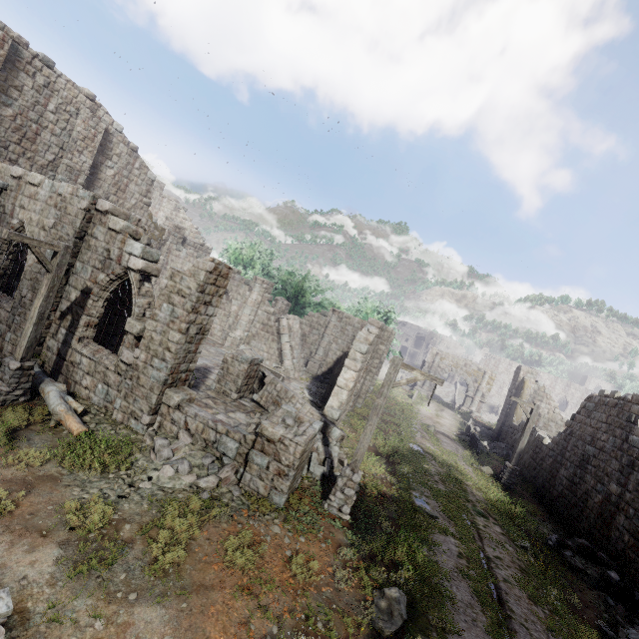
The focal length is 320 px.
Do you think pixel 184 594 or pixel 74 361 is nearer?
pixel 184 594

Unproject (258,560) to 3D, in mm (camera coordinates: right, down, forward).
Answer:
(-1263, 4959, 6570)

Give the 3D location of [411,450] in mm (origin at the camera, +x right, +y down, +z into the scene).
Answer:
(4792, 6813, 16578)

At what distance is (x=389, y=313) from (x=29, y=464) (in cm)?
2967

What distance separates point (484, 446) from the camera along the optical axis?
2377cm

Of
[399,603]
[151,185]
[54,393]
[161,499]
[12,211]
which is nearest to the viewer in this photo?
[399,603]

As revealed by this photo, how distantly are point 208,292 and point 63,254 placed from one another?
4.00 m

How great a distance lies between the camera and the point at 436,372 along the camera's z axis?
39250 millimetres

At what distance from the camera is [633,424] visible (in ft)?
43.8

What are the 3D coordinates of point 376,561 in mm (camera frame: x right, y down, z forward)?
(1407, 5932, 7828)

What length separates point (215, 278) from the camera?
10.0 m

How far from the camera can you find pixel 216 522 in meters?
7.13

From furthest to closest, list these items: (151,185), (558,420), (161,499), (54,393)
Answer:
(558,420), (151,185), (54,393), (161,499)

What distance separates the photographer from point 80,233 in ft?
36.3

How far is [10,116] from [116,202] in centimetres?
679

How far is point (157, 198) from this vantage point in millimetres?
34688

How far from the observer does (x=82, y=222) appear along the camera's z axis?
11.0 metres

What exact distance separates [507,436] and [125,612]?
94.2 feet

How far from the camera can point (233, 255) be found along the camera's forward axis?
1564 inches

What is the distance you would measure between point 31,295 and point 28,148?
37.3ft

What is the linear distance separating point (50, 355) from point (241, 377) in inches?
269

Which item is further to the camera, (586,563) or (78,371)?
(586,563)

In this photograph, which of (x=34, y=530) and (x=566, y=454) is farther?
(x=566, y=454)
